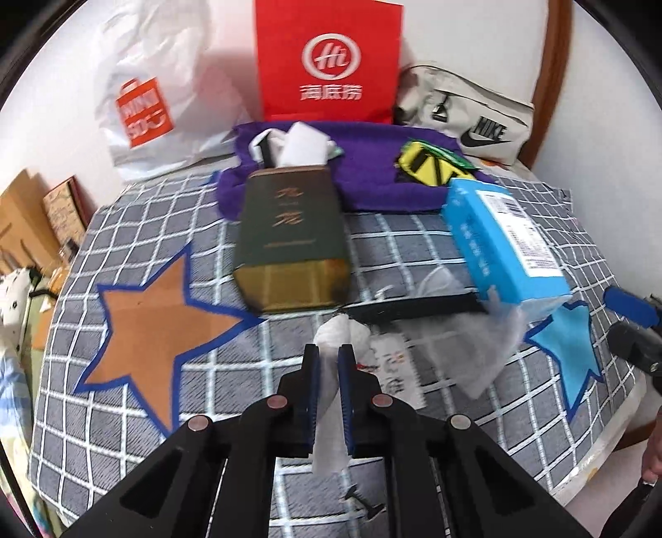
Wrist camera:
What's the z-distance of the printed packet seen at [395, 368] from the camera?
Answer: 176 mm
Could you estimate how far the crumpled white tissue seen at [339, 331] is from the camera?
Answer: 132 mm
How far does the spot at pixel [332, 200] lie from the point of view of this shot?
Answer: 188 mm
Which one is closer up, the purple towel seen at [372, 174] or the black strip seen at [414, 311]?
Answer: The black strip
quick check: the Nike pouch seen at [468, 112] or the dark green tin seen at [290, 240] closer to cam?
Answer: The dark green tin
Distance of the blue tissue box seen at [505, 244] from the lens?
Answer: 179 mm
